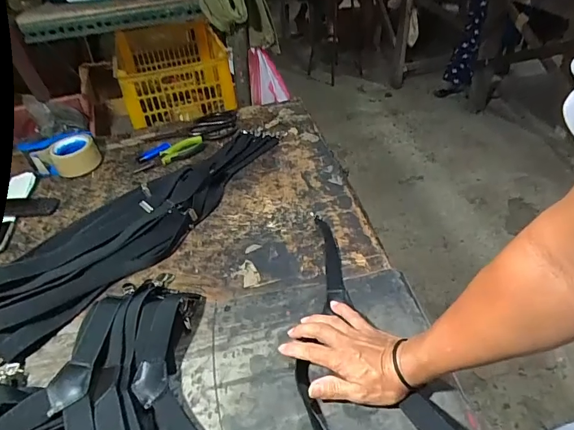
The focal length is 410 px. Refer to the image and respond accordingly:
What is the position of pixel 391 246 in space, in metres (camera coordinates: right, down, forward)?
(0.441, 0.134, 1.744)

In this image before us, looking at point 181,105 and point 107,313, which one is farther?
point 181,105

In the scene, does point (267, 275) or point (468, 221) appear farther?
point (468, 221)

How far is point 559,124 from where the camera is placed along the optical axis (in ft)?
7.649

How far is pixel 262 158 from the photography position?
845 mm

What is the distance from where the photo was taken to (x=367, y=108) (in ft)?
7.931

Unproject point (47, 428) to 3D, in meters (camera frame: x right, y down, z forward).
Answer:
(-0.242, 0.215, 0.418)

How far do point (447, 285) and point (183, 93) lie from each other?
3.869ft

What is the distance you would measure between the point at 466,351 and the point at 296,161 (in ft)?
1.733

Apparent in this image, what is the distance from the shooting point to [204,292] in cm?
61.7

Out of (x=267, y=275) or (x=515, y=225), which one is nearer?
(x=267, y=275)

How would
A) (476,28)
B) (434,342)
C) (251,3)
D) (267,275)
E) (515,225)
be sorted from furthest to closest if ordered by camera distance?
(476,28)
(515,225)
(251,3)
(267,275)
(434,342)

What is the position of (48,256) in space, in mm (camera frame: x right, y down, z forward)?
(-360, 63, 625)

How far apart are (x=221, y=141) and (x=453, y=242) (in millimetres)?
1262

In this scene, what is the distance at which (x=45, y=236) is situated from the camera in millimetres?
735

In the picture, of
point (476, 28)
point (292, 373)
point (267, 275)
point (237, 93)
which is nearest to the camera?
point (292, 373)

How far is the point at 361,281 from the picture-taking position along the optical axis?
1.976 ft

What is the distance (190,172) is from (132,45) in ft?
2.231

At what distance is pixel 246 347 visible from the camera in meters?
0.547

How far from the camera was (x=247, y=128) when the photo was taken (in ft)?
3.016

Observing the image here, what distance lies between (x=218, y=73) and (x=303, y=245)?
0.554m

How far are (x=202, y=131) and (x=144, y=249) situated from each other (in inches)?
14.52

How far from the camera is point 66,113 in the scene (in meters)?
1.145
